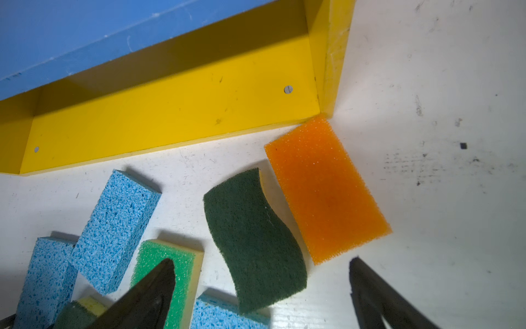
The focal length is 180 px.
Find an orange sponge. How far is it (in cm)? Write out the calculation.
Pixel: (340, 220)
Endpoints: (288, 203), (357, 172)
Apparent span = √((357 − 288)² + (203 − 172)²) = 76 px
Real span ≈ 6.7 cm
Distance = focal length × real span / apparent span = 180 × 6.7 / 76 = 15.9 cm
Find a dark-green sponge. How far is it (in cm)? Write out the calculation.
Pixel: (256, 243)
Endpoints: (220, 252), (287, 227)
Apparent span = √((287 − 220)² + (252 − 227)²) = 72 px
Real span ≈ 6.8 cm
Distance = focal length × real span / apparent span = 180 × 6.8 / 72 = 17.0 cm
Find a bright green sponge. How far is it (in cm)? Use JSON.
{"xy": [156, 250], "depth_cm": 19.9}
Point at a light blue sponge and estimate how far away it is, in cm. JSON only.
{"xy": [114, 230], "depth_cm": 22.6}
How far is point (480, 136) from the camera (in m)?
0.162
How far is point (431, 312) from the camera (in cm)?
14.6
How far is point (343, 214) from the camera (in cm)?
15.9
